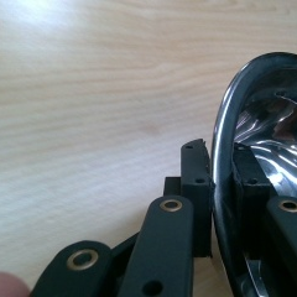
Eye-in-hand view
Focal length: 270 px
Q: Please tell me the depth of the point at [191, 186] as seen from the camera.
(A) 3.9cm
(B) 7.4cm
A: (B) 7.4cm
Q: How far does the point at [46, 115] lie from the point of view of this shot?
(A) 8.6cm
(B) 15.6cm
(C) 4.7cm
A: (B) 15.6cm
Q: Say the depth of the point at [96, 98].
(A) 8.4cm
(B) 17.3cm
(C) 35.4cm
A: (B) 17.3cm
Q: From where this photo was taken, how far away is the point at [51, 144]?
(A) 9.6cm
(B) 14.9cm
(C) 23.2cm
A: (B) 14.9cm
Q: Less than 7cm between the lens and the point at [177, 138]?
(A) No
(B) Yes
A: (A) No
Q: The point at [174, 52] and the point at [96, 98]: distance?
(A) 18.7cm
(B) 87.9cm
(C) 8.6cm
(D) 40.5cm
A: (C) 8.6cm
